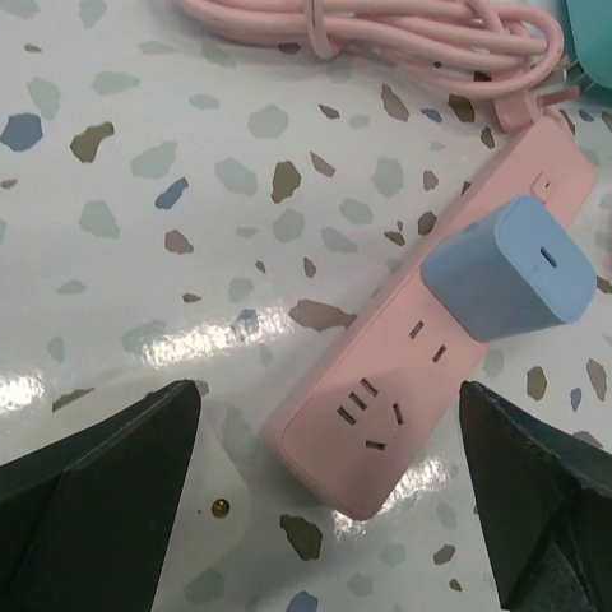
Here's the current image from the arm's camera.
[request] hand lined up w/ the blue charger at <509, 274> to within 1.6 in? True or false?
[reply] false
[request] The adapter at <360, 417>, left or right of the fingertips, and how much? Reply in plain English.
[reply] It comes to 0.4 in to the right.
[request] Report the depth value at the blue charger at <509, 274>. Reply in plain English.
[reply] Its depth is about 6.1 in.
